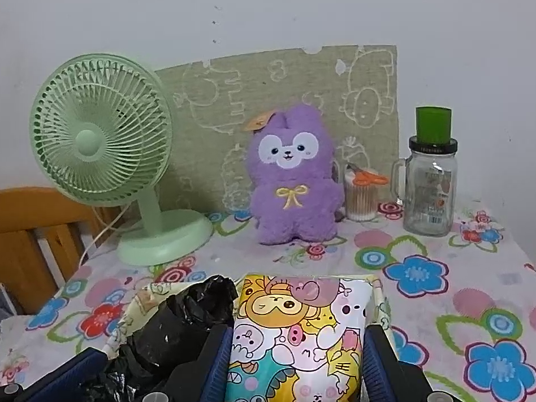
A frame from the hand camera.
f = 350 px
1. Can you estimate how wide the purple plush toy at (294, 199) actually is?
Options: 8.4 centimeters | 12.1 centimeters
12.1 centimeters
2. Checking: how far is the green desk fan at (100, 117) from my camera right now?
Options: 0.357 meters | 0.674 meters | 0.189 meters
0.357 meters
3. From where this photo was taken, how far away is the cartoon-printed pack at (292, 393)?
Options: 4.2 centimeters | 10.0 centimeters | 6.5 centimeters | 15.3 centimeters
10.0 centimeters
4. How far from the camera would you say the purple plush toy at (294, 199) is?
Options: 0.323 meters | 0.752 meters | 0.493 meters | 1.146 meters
0.493 meters
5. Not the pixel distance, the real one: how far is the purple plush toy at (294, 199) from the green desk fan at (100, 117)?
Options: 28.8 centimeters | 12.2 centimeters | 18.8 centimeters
28.8 centimeters
